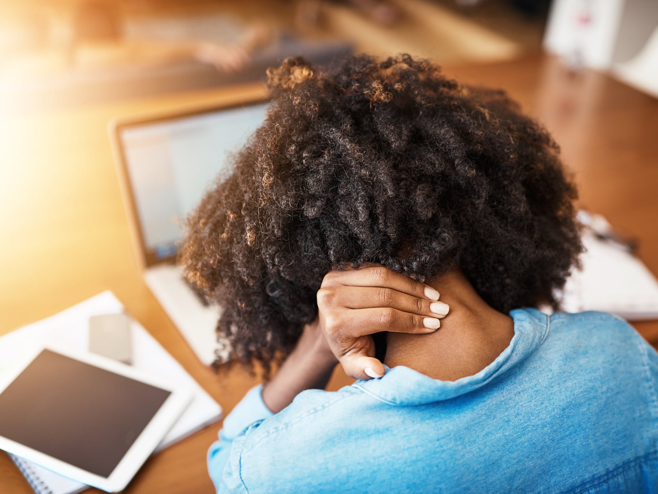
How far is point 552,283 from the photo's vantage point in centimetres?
95

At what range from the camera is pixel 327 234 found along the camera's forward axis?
72cm

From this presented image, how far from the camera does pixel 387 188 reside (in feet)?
2.20

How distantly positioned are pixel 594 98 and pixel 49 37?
13.4 ft

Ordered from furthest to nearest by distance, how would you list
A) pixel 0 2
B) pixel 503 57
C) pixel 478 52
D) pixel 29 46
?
pixel 0 2, pixel 478 52, pixel 29 46, pixel 503 57

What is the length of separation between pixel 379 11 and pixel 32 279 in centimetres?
517

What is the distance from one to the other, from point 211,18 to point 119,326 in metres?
6.25

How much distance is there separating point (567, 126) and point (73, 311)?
181 cm

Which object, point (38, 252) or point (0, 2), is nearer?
point (38, 252)

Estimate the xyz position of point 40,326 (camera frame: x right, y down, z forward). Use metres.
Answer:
(-0.64, 0.18, 1.16)

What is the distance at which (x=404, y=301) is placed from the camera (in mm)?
713

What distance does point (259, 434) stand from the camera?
27.6 inches

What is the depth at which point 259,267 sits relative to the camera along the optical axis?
789 mm

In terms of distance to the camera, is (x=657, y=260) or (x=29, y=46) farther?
(x=29, y=46)

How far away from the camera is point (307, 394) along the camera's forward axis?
713 mm

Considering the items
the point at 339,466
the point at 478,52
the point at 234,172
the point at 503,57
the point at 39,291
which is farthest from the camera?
the point at 478,52

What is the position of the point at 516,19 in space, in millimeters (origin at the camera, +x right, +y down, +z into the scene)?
(1892, -2295, 5128)

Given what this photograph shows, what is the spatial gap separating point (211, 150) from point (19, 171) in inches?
28.8

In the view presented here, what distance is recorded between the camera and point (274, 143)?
708mm

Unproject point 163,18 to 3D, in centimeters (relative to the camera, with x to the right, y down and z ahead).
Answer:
(-208, -287, 654)

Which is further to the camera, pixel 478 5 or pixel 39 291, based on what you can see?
pixel 478 5

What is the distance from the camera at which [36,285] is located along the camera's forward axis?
4.25 feet

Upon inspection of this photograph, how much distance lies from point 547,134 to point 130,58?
3308mm
